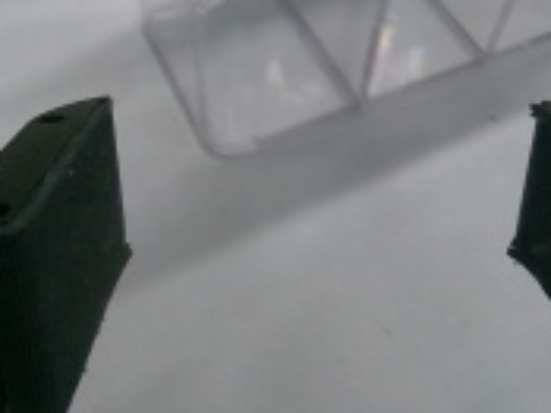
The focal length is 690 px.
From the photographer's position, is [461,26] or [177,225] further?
[461,26]

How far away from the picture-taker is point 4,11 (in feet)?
0.666

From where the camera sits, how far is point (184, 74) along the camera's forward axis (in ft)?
0.572

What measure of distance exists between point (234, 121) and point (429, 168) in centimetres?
5.2

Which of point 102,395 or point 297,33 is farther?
point 297,33

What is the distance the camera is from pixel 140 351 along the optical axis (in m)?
0.150

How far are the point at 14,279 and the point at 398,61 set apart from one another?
0.138 metres

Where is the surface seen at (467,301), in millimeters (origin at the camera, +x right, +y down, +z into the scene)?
(44, 22, 158)

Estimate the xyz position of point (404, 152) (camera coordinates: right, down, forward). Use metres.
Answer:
(0.034, -0.014, 0.178)

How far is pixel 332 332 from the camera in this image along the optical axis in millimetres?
153

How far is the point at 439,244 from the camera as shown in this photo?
6.50 inches

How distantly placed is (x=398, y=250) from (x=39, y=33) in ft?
0.394

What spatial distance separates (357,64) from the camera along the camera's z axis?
0.181 m

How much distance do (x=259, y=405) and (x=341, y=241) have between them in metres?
0.044

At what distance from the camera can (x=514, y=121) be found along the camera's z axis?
0.604 ft

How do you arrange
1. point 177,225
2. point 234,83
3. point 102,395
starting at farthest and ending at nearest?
point 234,83 → point 177,225 → point 102,395

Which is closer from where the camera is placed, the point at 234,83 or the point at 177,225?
the point at 177,225

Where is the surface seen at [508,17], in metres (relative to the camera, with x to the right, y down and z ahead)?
(0.065, -0.052, 0.189)

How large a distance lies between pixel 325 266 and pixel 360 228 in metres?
0.014

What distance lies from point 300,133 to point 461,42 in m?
0.055

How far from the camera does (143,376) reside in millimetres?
148

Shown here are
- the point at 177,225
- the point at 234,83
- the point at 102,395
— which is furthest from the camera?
the point at 234,83

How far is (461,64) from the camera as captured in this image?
0.632 ft
